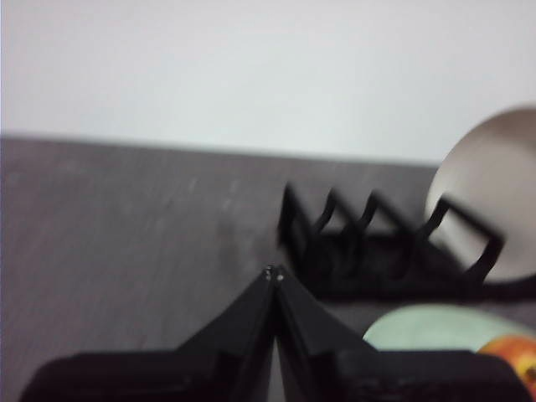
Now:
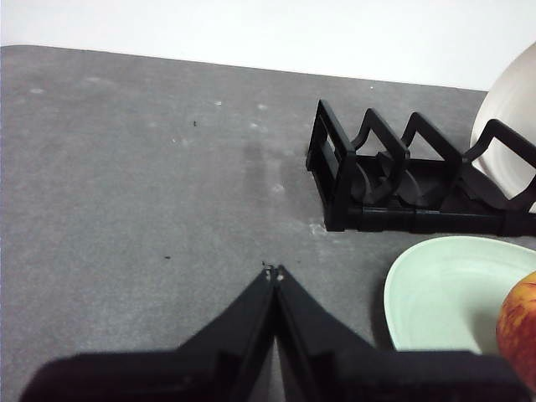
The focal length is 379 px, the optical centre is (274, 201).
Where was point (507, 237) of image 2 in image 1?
[467, 306]
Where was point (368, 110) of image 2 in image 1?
[332, 189]
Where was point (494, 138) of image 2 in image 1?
[448, 211]
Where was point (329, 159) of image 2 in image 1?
[298, 237]
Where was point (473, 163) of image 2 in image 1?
[429, 238]
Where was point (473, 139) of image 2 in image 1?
[427, 213]
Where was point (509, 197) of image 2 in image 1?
[463, 269]
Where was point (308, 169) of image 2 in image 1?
[279, 245]
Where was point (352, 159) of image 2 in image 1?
[318, 236]
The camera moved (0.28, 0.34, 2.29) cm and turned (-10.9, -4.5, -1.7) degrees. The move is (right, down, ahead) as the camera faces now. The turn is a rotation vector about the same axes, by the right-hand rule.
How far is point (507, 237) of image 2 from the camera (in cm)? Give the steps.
Same point in image 1: (467, 306)
Lens distortion: small
Corrected for the turn = (467, 306) rotated by (10.9, 4.5, 1.7) degrees = (496, 240)
Shift in x = 496 - 507 = -11 px
Pixels from centre = 496 - 274 = 222 px
Depth = (focal length × move right - pixels from centre × move ahead) / shift = (379 × 0.28 - 222 × 2.29) / (-11) = (106.12 - 508.38) / (-11) = -402.26 / (-11) = 36.6 cm
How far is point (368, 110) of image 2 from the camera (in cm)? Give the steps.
Same point in image 1: (332, 189)
Lens distortion: small
Corrected for the turn = (332, 189) rotated by (10.9, 4.5, 1.7) degrees = (366, 117)
Shift in y = 117 - 110 = 7 px, too small to triangulate
Estimated depth ≈ 39.7 cm
